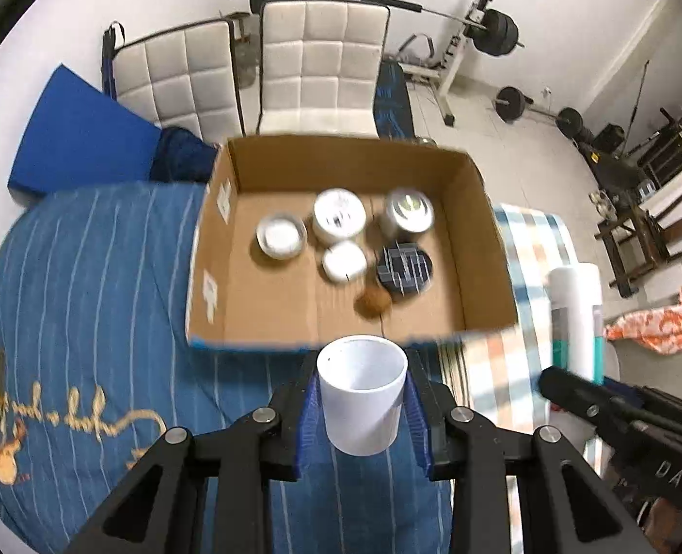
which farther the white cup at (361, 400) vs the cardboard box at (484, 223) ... The cardboard box
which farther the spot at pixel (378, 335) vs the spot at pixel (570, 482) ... The spot at pixel (378, 335)
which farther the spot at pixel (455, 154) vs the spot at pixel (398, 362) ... The spot at pixel (455, 154)
